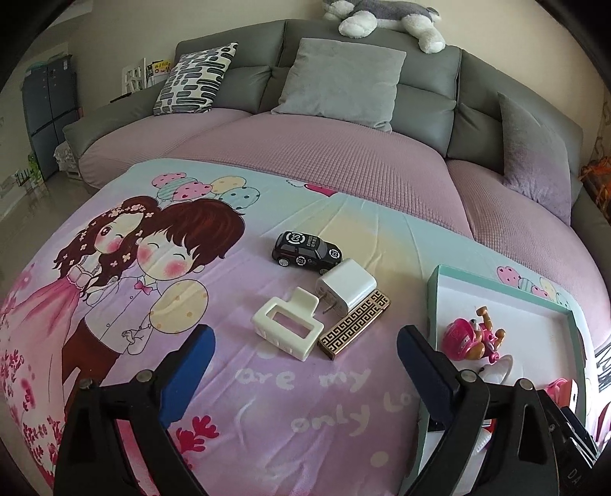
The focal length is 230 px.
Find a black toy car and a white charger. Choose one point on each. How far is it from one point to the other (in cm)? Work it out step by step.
Black toy car: pixel (307, 249), depth ≈ 23.2 cm
White charger: pixel (346, 287), depth ≈ 20.7 cm
Gap in the image plane ≈ 4.9 cm
Depth gap = 23.2 − 20.7 = 2.5 cm
Total distance = √(gap in the image plane² + depth gap²) = √(4.9² + 2.5²) = 5.5 cm
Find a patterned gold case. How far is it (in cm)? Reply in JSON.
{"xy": [353, 324], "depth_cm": 19.4}
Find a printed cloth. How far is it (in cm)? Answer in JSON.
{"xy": [237, 401], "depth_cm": 15.5}
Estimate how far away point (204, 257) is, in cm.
24.4
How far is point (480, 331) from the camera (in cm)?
16.4
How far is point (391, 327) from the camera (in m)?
0.206
